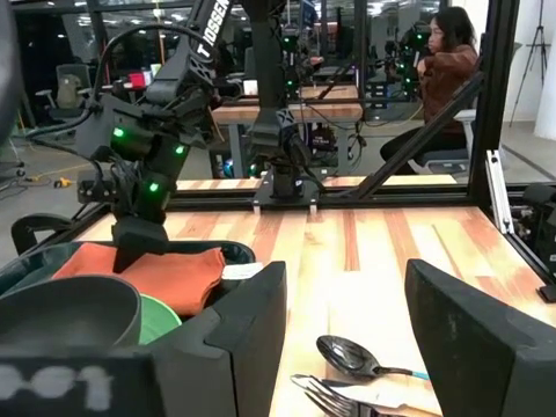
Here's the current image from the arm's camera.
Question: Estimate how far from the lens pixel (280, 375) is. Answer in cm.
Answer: 36

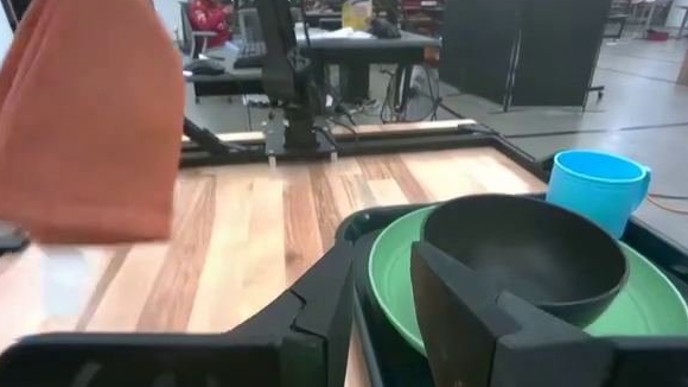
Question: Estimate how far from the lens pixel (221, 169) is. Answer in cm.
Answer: 66

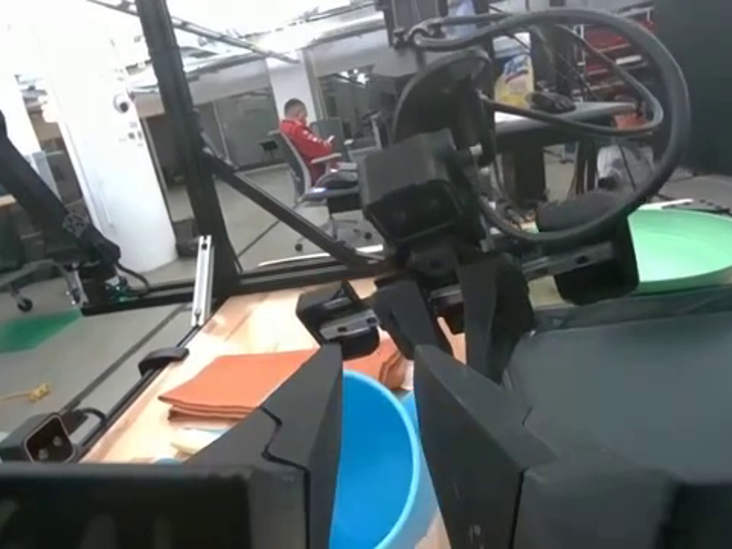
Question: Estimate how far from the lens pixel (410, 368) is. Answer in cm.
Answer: 49

